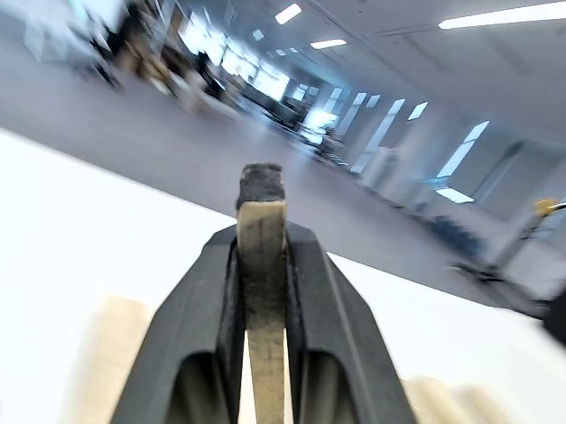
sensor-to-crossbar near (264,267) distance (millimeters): 74
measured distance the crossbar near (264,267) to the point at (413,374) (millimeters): 335
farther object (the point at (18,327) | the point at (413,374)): point at (413,374)
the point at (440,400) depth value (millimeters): 285
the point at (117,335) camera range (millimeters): 207
